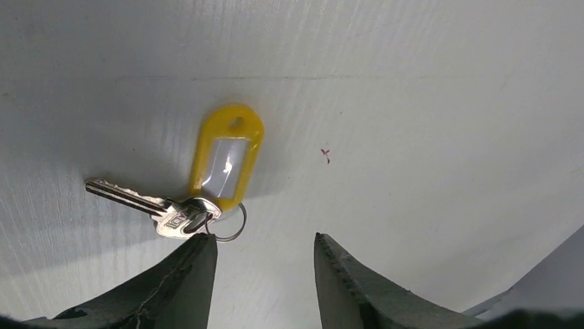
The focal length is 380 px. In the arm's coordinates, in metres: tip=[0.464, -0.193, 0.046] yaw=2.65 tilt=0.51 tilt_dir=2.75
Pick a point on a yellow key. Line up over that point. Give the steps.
Yellow key: at (228, 155)
Going straight down, the gripper lands at: (240, 203)
Error right in the image ≈ -0.003 m
Error up in the image ≈ 0.029 m
Image right, in the arm's axes = (cos(yaw), sin(yaw)) = (cos(2.65), sin(2.65)) = (-0.882, 0.472)
Image up, in the arm's axes = (-sin(yaw), cos(yaw)) = (-0.472, -0.882)
Move = error right * image right + error up * image up = -0.003 * (-0.882, 0.472) + 0.029 * (-0.472, -0.882) = (-0.011, -0.027) m
Goal = tip + move = (0.464, -0.193) + (-0.011, -0.027) = (0.453, -0.220) m
Distance to move = sqrt((-0.011)^2 + (-0.027)^2) = 0.029 m
Already lined up (within 0.02 m)? 0.029 >= 0.02, so no
